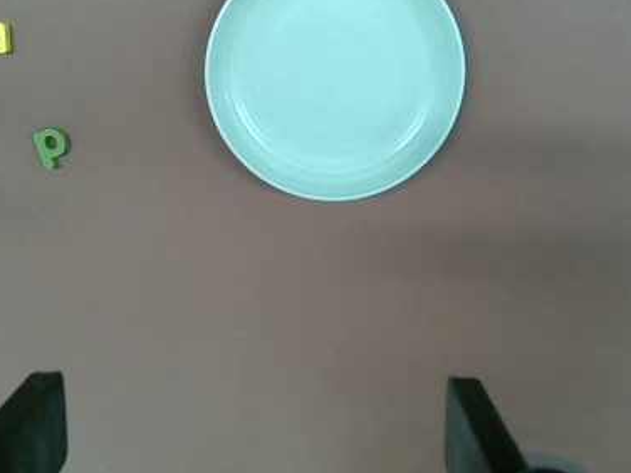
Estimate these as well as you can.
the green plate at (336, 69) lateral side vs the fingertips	Right.
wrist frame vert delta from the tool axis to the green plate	0.086m up.
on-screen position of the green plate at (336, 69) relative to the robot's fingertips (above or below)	Above.
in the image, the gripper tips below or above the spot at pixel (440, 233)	Below.
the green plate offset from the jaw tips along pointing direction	0.364m.
